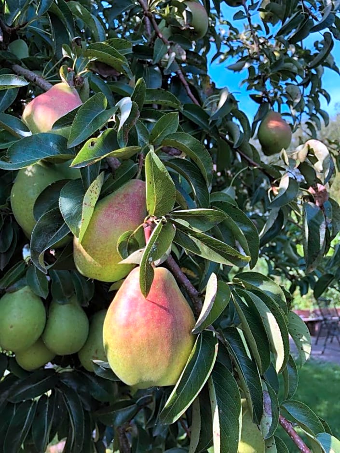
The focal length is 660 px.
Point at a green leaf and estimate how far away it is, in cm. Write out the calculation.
Position in the image: (191, 378)
Edge pixels: (167, 423), (213, 333)
Apparent size = sqrt((213 - 167)^2 + (423 - 333)^2) = 101 px
True size: about 8.2 cm
Distance from the camera = focal length * true size / apparent size = 660 * 8.2 / 101 = 53.6 cm
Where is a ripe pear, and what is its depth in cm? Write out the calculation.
Position in the image: (149, 332)
Edge pixels: (144, 388), (156, 267)
Apparent size = sqrt((156 - 144)^2 + (388 - 267)^2) = 122 px
True size: about 10.0 cm
Distance from the camera = focal length * true size / apparent size = 660 * 10.0 / 122 = 54.1 cm
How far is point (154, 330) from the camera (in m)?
0.531
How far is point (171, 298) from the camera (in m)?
0.555
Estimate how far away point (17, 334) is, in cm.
77.6
